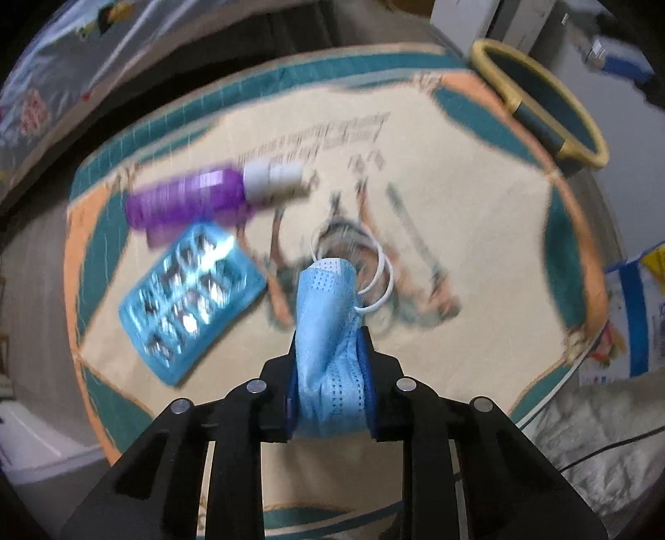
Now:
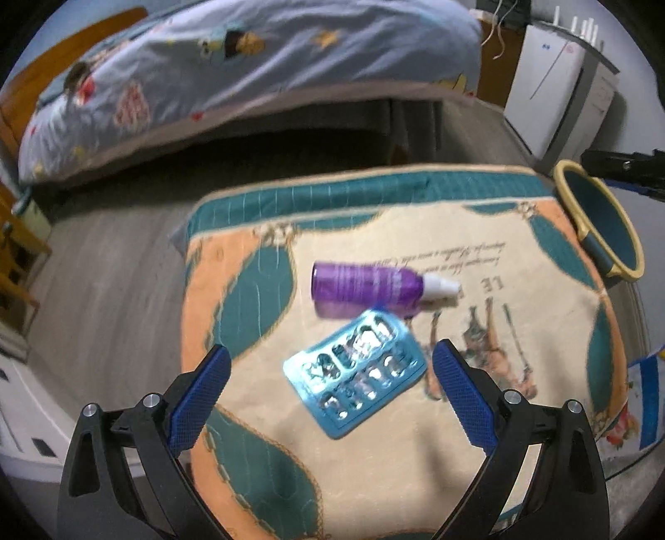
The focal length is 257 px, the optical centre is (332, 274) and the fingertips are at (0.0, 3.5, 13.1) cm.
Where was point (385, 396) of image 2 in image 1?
[210, 330]
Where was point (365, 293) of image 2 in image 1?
[173, 207]
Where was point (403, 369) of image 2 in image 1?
[227, 294]
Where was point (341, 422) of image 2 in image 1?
[172, 367]
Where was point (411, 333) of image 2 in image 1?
[240, 245]
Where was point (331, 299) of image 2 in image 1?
[153, 226]
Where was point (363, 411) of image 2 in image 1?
[189, 351]
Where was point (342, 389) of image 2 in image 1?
[164, 328]
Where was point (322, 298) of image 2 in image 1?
[145, 227]
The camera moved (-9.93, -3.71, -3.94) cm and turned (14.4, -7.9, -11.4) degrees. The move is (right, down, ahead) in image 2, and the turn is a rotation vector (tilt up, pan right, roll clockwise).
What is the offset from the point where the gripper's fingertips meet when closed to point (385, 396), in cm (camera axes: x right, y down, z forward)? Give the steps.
In image 1: (210, 330)
Lens distortion: too large to triangulate
Depth ≈ 17.2 cm
Right of the camera ≈ 3.9 cm
Down from the camera ≈ 9.0 cm
Offset = (right, down, depth) − fingertips = (3.9, 9.0, 17.2) − (0.0, 3.5, 13.1) = (3.9, 5.5, 4.1) cm
Is that point where the fingertips would close? no
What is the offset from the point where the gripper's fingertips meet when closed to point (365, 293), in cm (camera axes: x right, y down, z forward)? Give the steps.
In image 1: (173, 207)
Lens distortion: too large to triangulate
Depth ≈ 19.6 cm
Right of the camera = (x − centre x) × depth / focal length = (365 − 332) × 19.6 / 257 = 2.5 cm
Down from the camera = (y − centre y) × depth / focal length = (293 − 274) × 19.6 / 257 = 1.4 cm
Offset = (right, down, depth) − fingertips = (2.5, 1.4, 19.6) − (0.0, 3.5, 13.1) = (2.5, -2.1, 6.5) cm
Is that point where the fingertips would close? no
